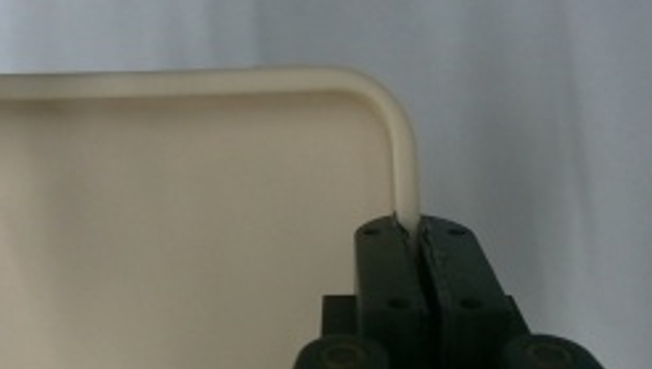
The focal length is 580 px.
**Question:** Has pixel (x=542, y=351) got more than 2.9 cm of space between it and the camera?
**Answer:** yes

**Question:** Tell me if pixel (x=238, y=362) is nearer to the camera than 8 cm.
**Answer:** no

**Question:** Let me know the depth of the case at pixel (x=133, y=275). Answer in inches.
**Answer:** around 4.1 in

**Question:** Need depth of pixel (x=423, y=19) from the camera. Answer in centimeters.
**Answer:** around 17.9 cm

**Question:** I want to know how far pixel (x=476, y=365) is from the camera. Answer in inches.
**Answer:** around 2.8 in

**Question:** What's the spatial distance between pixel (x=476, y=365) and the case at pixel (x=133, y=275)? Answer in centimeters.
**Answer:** around 6.4 cm

